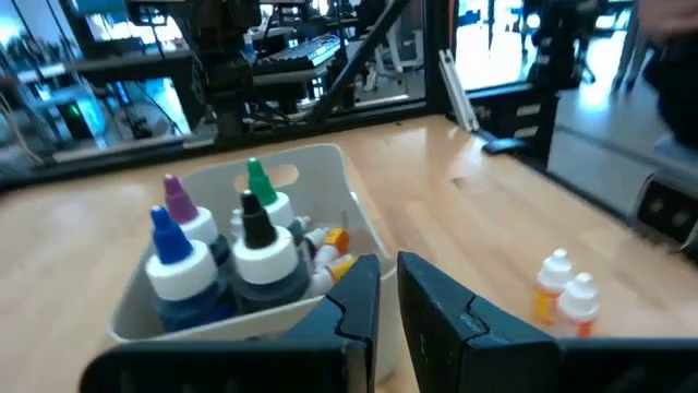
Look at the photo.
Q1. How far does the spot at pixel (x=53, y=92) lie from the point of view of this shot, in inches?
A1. 143 inches

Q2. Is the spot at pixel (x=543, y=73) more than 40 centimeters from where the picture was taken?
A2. yes

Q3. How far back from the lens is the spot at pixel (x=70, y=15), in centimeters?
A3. 92 centimeters

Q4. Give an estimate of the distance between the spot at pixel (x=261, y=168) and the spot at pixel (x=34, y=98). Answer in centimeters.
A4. 464 centimeters

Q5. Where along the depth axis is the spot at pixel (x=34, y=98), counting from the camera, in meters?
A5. 3.48 meters

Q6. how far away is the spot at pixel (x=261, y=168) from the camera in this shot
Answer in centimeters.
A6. 19 centimeters

